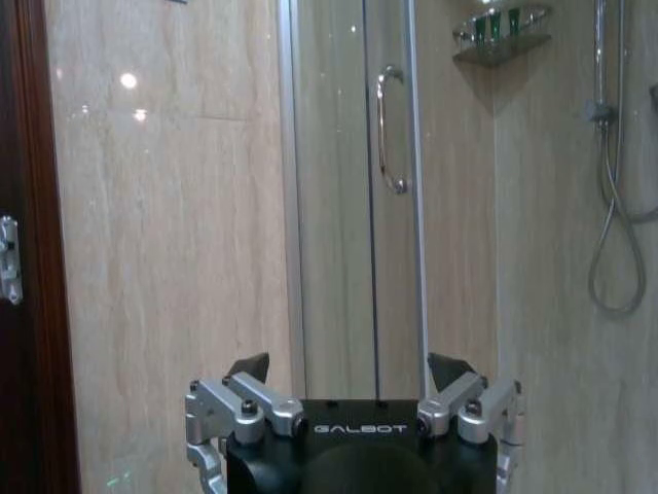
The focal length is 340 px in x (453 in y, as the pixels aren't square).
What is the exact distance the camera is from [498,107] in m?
1.277

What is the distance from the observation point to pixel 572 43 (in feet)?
3.441

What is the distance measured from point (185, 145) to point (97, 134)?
183mm

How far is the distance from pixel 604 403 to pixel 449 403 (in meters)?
1.181

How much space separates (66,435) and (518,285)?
1.371 m

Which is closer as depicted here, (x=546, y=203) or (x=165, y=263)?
(x=165, y=263)

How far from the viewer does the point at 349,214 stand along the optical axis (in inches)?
39.64

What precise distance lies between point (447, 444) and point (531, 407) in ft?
3.914

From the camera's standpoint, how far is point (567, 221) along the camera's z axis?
1.076 meters

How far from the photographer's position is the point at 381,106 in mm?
559

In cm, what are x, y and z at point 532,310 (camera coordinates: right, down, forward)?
(71.0, 15.3, 118.0)

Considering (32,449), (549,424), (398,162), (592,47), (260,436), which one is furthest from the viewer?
(549,424)

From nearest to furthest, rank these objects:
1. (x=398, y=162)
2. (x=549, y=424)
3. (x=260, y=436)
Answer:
(x=260, y=436), (x=398, y=162), (x=549, y=424)

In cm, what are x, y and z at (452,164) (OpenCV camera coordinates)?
(43.9, -24.0, 121.2)

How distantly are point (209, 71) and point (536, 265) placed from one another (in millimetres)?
1137

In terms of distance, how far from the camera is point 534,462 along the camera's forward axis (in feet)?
3.871

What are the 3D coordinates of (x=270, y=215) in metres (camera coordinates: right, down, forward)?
(-0.167, -0.076, 0.920)

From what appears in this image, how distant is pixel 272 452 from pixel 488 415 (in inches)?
3.48

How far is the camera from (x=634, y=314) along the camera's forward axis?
93.1 centimetres

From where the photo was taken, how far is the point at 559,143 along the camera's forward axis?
1090mm

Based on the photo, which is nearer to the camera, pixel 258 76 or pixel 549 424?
pixel 258 76

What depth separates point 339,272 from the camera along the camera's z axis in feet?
3.279
